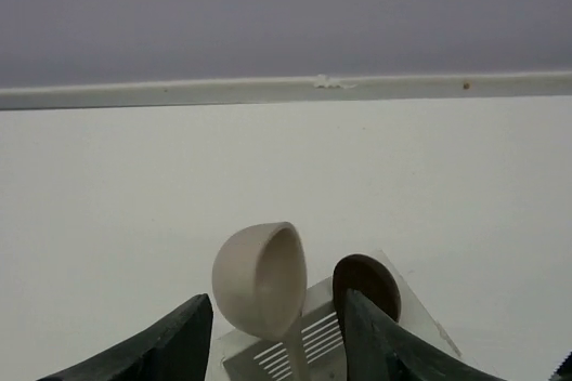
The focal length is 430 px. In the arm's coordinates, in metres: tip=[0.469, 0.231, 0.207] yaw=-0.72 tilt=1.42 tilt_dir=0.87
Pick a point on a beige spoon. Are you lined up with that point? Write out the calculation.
Beige spoon: pixel (260, 277)
Where the gripper would land if lowered vertically: (292, 333)
Gap right in the image ~ -0.008 m
Gap up in the image ~ 0.014 m
Image right, in the arm's axes = (cos(yaw), sin(yaw)) = (cos(-0.72), sin(-0.72)) = (0.752, -0.659)
Image up, in the arm's axes = (-sin(yaw), cos(yaw)) = (0.659, 0.752)
Move = gap right * image right + gap up * image up = -0.008 * (0.752, -0.659) + 0.014 * (0.659, 0.752) = (0.003, 0.016) m
Goal = tip + move = (0.469, 0.231) + (0.003, 0.016) = (0.472, 0.247) m
Length of the move = sqrt(0.003**2 + 0.016**2) = 0.016 m
Lined up (within 0.02 m)? 0.016 < 0.02, so yes
